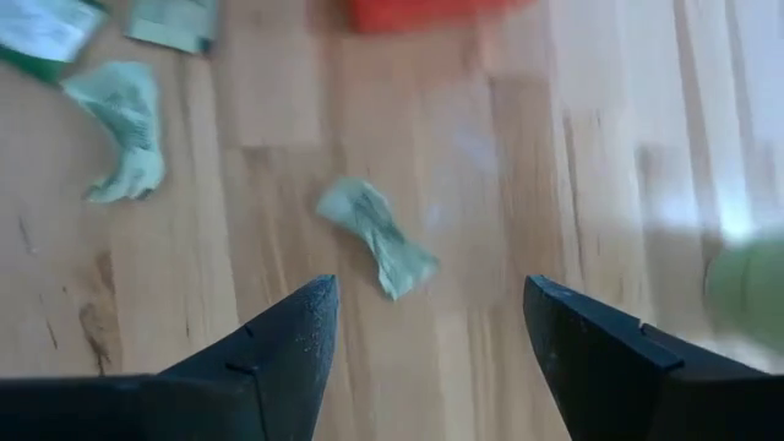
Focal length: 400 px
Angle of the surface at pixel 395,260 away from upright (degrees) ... 74°
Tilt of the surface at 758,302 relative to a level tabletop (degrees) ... 74°
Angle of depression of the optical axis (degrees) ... 75°
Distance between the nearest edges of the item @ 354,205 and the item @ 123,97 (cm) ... 6 cm
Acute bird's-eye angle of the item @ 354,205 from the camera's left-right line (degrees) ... 50°
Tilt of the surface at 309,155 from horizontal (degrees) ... 0°
